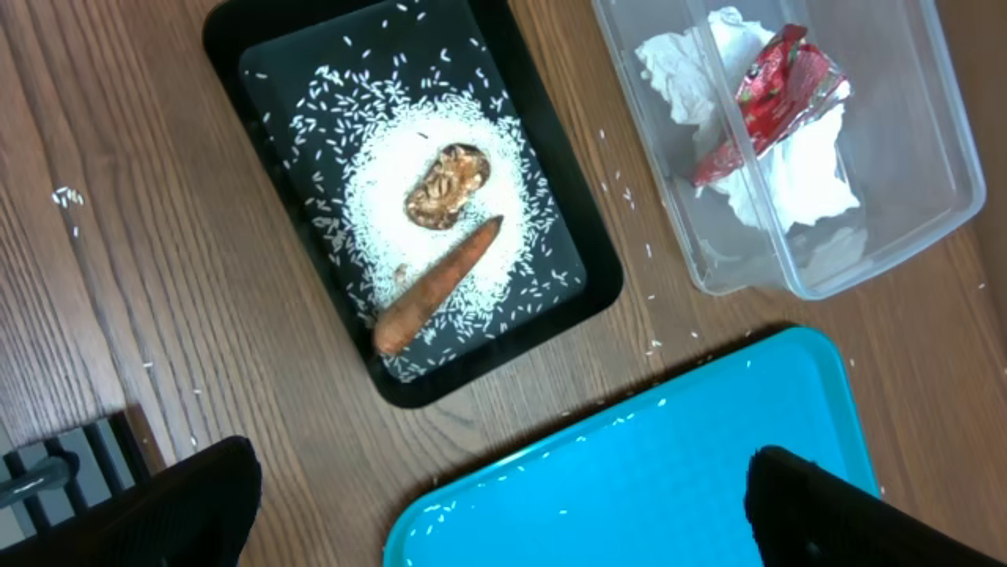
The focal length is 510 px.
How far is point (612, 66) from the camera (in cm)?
40.3
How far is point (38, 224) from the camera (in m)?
0.303
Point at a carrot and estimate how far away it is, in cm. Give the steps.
Location: (411, 312)
Opposite edges: (376, 348), (501, 223)
Size in pixels = sqrt((501 - 376)**2 + (348 - 223)**2) = 177 px
True size ~ 12.2 cm
Distance = focal length * true size / size in pixels = 510 * 12.2 / 177 = 35.2 cm
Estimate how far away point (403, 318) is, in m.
0.333
